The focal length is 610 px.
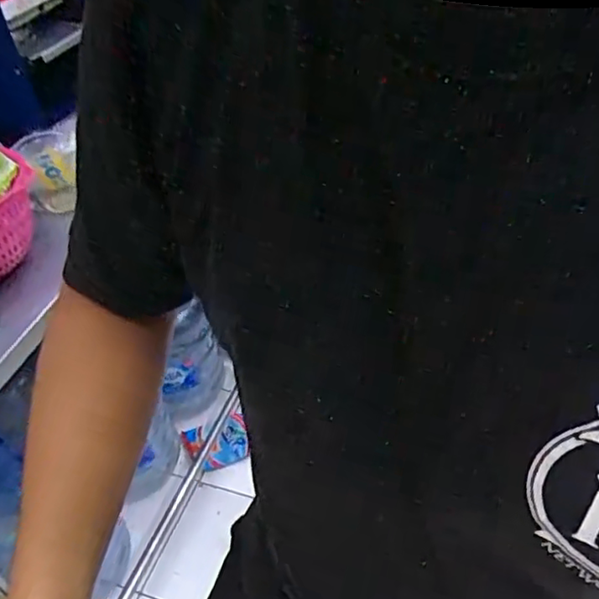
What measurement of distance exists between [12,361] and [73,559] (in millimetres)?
459

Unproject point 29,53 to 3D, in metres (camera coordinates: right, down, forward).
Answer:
(-0.414, -0.373, 0.983)

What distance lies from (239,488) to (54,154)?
0.858 meters

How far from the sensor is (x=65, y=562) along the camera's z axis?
1.176ft

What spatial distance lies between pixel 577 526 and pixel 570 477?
0.020 meters

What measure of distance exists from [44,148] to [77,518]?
2.262ft

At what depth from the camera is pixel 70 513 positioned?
372 mm

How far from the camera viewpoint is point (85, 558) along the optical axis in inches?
14.58

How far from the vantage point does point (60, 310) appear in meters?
0.431

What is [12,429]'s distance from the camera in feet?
3.443

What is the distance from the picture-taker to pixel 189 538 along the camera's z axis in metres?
1.317

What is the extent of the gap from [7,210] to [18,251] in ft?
0.165

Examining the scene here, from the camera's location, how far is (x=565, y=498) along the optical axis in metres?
0.184

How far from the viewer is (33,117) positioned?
1046 mm

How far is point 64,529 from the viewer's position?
36.5cm

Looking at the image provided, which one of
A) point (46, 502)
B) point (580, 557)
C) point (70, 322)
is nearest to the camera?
point (580, 557)

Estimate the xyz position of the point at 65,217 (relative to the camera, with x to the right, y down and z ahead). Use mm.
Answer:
(-354, -119, 943)

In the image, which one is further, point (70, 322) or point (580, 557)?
point (70, 322)

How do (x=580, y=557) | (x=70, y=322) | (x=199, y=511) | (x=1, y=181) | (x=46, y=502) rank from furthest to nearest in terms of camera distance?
(x=199, y=511)
(x=1, y=181)
(x=70, y=322)
(x=46, y=502)
(x=580, y=557)

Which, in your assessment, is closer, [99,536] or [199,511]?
[99,536]

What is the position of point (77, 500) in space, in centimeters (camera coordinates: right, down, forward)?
(-14.1, 12.9, 37.9)

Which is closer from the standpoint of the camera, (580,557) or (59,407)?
(580,557)

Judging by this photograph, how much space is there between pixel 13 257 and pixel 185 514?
784 mm
